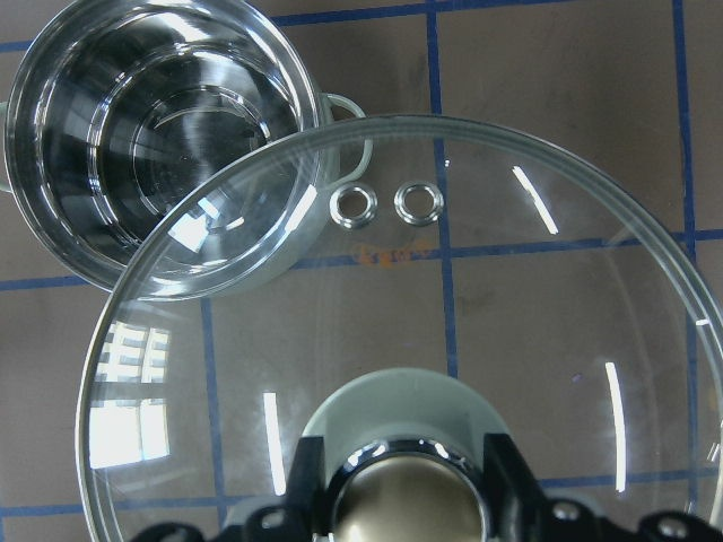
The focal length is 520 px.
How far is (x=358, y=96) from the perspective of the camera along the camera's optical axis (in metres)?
0.506

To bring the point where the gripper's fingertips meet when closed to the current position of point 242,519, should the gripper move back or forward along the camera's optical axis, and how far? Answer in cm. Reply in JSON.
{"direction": "back", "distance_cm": 4.1}

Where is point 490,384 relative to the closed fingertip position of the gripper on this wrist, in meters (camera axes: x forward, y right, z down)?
(0.337, 0.105, 0.051)

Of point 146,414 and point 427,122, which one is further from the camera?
point 146,414

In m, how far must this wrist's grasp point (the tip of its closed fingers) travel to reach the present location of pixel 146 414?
0.116

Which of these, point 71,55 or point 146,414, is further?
point 71,55

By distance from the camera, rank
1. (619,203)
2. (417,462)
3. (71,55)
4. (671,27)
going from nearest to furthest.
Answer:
1. (417,462)
2. (619,203)
3. (71,55)
4. (671,27)

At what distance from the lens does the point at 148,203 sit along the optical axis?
474mm

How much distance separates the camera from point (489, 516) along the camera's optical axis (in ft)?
0.434

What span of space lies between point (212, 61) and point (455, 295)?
302 mm

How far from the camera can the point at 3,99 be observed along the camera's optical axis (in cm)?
51.8

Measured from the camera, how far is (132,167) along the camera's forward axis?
18.49 inches

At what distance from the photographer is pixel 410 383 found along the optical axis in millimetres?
156

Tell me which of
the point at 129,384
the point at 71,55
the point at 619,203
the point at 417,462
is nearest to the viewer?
the point at 417,462

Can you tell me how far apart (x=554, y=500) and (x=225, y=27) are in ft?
1.314

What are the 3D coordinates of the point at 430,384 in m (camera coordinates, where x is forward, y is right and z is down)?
(0.156, 0.019, 0.035)

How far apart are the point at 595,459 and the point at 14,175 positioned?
563 mm

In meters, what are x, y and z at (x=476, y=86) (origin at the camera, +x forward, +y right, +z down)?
(0.501, 0.103, -0.174)

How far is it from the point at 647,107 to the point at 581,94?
0.065 meters

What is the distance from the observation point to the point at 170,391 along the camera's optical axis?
22.3 cm

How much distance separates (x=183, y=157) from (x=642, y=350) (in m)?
0.471

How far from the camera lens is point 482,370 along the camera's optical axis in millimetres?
496

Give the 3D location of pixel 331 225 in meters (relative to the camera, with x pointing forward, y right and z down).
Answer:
(0.246, -0.017, -0.020)

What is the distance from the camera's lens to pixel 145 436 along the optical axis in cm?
21.3

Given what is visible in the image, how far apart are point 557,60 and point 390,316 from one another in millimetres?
292

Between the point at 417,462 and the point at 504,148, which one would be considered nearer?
the point at 417,462

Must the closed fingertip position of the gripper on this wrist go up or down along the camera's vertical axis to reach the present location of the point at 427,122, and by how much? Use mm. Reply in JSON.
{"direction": "up", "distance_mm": 114}
